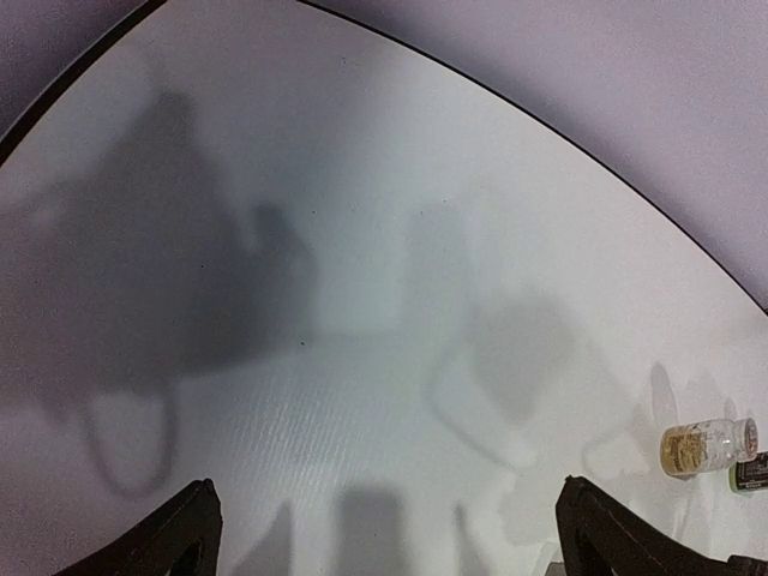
<question>How far ahead of the fingertips, in the direction they point, is the bottle at pixel x=702, y=447, in mm?</question>
<answer>Around 129 mm to go.</answer>
<question>What left-right shift would put the TCP in line with the bottle at pixel x=702, y=447, in mm?</question>
<answer>For the bottle at pixel x=702, y=447: 293 mm to the right.</answer>
